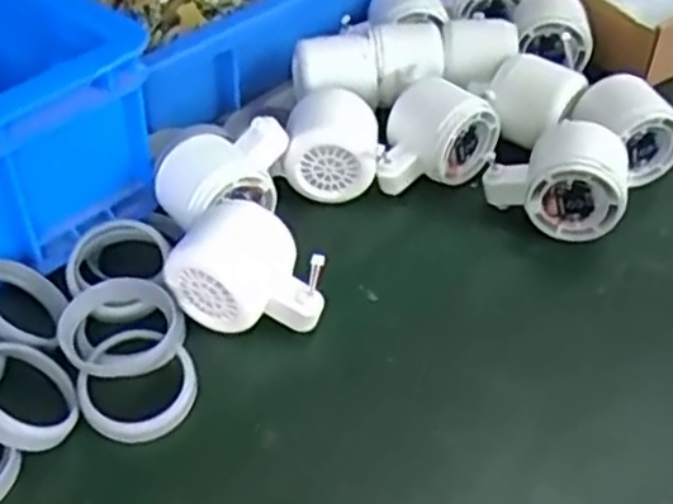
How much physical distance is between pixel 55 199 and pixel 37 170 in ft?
0.08

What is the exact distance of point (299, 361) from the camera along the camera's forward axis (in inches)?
18.34

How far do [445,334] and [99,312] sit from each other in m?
0.20

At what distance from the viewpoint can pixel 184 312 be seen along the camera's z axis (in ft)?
1.56

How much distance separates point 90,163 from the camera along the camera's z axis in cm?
49.6

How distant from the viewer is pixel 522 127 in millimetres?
582

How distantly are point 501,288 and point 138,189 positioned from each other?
0.23 m

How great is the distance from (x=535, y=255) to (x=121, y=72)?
268 mm

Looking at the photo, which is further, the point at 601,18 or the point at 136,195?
the point at 601,18

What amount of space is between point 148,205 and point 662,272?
0.32 metres

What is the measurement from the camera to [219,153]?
1.690ft

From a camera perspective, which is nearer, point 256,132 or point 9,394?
point 9,394

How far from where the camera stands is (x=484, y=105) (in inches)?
21.80

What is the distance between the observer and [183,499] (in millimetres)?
397

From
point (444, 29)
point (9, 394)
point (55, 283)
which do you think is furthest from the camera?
point (444, 29)

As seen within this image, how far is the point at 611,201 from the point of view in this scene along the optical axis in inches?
19.77

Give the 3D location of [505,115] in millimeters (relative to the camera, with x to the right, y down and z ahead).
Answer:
(115, -93, 584)

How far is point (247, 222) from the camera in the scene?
1.522ft

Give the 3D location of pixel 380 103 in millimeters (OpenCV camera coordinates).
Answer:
(32, -107, 615)

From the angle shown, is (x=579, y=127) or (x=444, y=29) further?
(x=444, y=29)

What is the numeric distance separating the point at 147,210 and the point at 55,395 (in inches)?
5.38

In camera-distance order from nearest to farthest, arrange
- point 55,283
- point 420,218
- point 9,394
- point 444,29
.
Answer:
1. point 9,394
2. point 55,283
3. point 420,218
4. point 444,29

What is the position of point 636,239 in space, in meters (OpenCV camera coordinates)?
(0.185, -0.007, 0.525)
